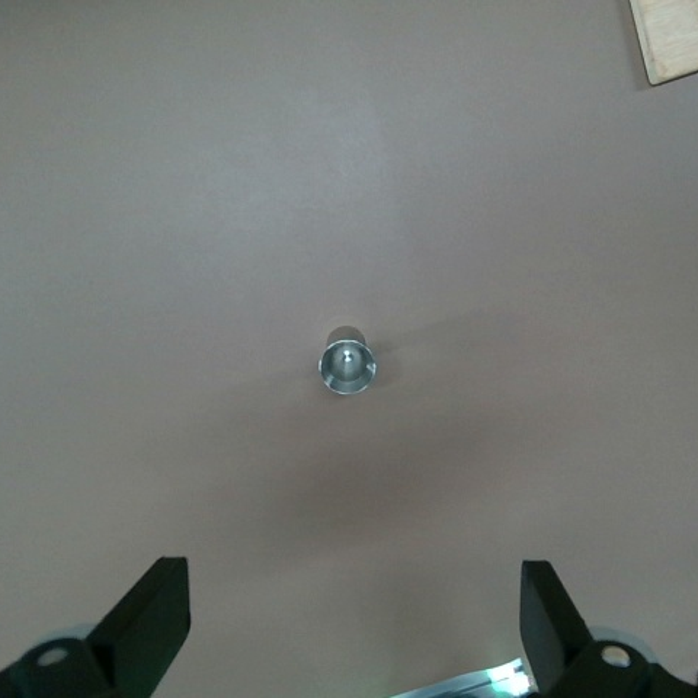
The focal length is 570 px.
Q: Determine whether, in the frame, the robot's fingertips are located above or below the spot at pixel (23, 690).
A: Above
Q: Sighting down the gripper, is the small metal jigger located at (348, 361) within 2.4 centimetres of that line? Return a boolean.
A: False
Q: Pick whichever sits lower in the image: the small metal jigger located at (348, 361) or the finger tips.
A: The finger tips
